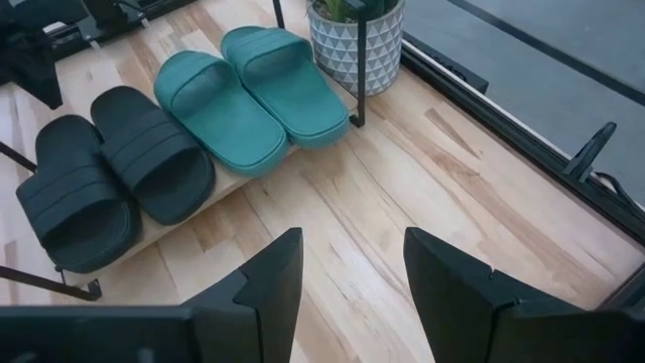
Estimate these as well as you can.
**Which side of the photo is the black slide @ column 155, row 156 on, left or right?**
left

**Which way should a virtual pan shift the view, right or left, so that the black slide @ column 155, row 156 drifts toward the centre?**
left

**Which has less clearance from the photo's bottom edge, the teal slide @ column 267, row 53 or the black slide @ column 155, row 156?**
the black slide

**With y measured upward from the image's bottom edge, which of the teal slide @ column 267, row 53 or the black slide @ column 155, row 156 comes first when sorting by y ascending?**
the black slide

